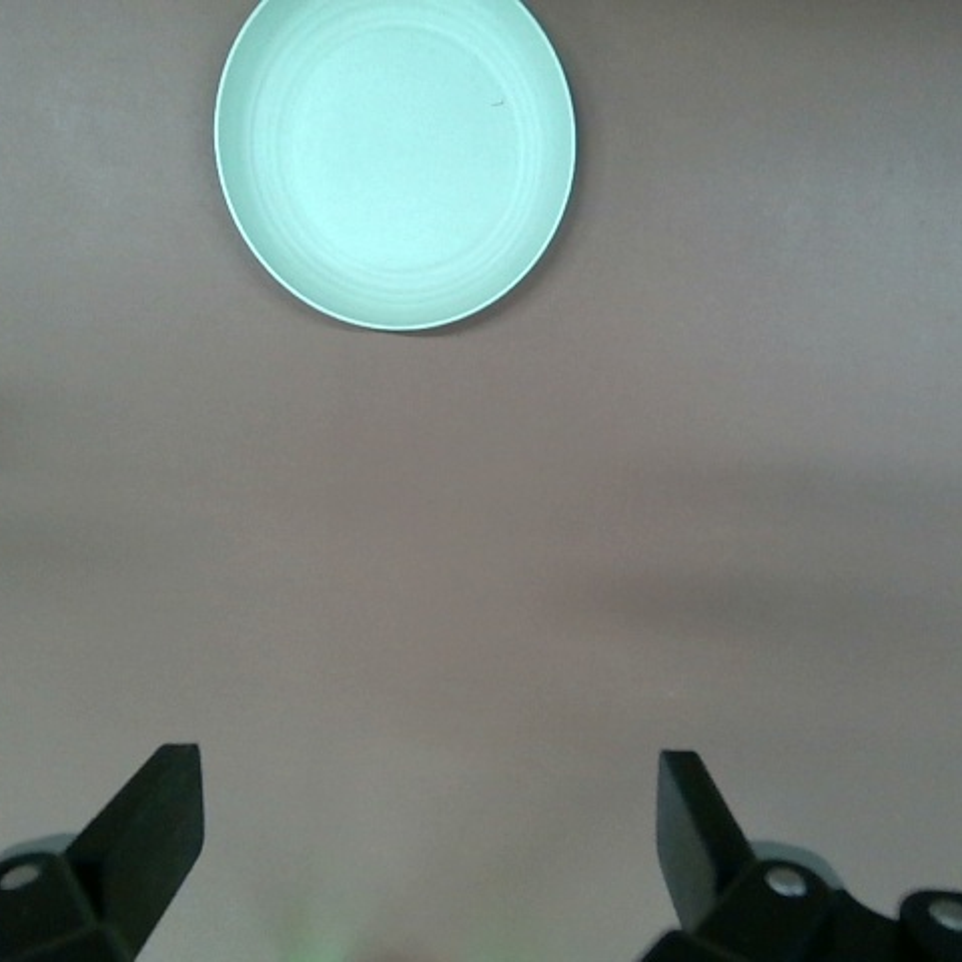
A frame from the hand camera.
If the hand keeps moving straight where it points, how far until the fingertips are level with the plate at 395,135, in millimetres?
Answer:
Around 370 millimetres to go.
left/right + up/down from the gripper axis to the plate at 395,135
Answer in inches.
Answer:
It's 1.8 inches left and 9.7 inches up.
